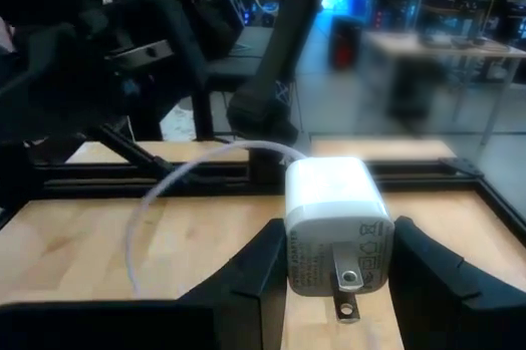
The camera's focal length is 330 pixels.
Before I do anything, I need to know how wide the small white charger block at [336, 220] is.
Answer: 3.1 centimeters
